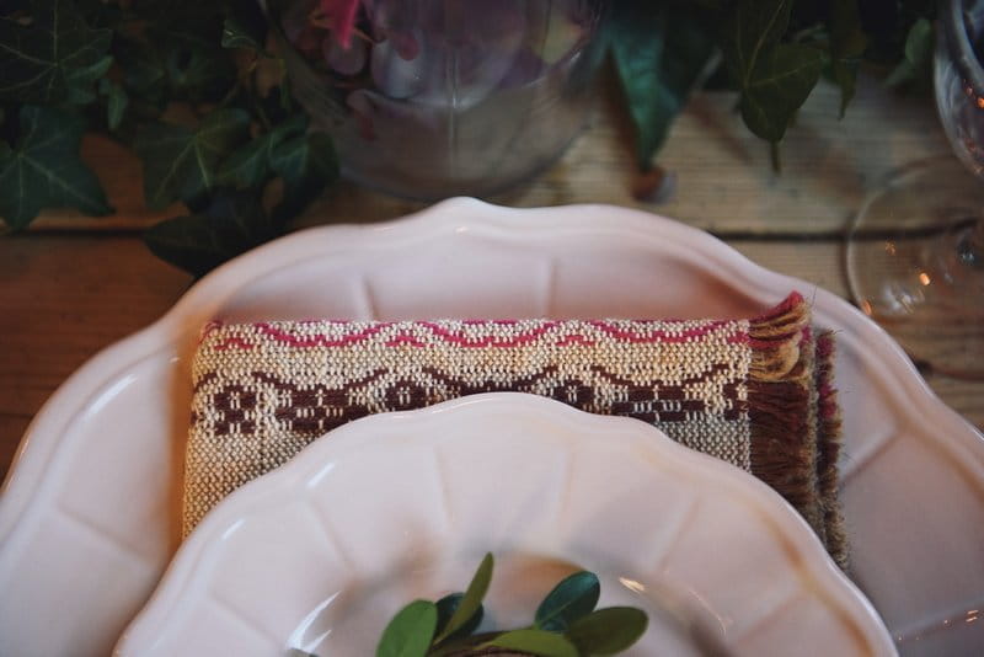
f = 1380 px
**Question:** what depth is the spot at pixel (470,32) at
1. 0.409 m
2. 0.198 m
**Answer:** 1

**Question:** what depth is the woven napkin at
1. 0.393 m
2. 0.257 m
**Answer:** 1

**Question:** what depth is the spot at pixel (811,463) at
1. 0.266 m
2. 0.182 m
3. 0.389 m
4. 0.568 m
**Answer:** 3

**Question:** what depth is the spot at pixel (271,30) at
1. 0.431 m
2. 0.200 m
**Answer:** 1

